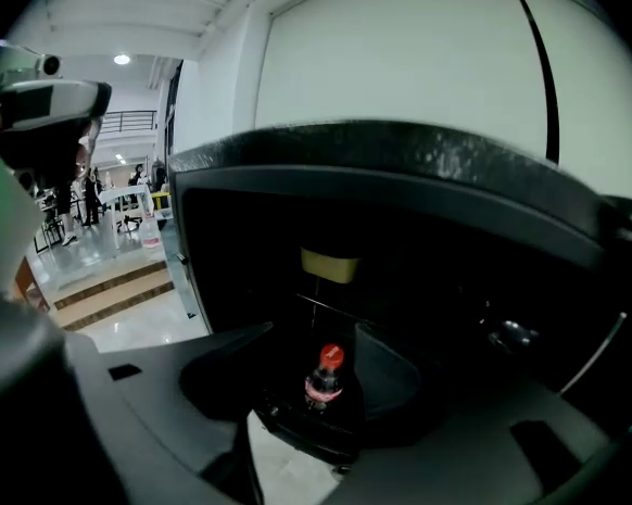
(1) Need the farther of the spot at (294,138) and the spot at (166,245) from the camera.
Solution: It would be the spot at (166,245).
(2) Do you think the spot at (296,137) or the spot at (187,122) is closer to the camera?
Solution: The nearer one is the spot at (296,137).
(3) Let me know how far beyond the spot at (327,264) the spot at (387,99) sits along the viewing direction. (Unit: cm)
Solution: by 30.9 cm
(4) Is the spot at (185,122) nearer than 300 cm to the camera or not? Reply YES or NO.
Solution: YES
(5) Give the 3D distance separating the spot at (294,138) and the spot at (327,264). (Unit: cm)
Solution: Around 20.3 cm, point to point.
